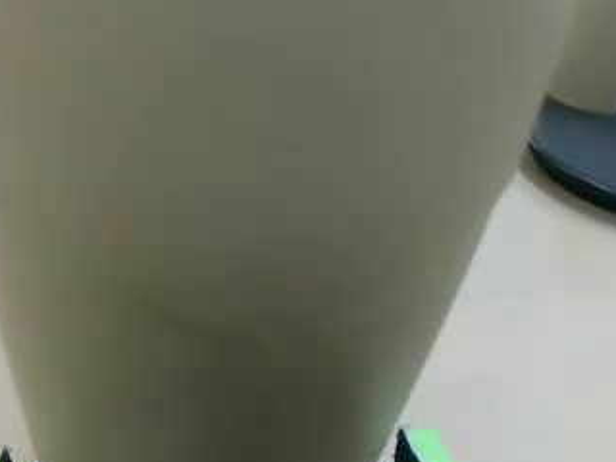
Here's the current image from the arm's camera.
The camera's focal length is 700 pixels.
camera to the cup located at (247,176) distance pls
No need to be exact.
About 6 cm.

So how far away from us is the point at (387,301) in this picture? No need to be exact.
About 8 cm.

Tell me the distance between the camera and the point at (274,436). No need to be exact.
About 9 cm.

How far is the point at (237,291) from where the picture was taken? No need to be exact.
About 7 cm.

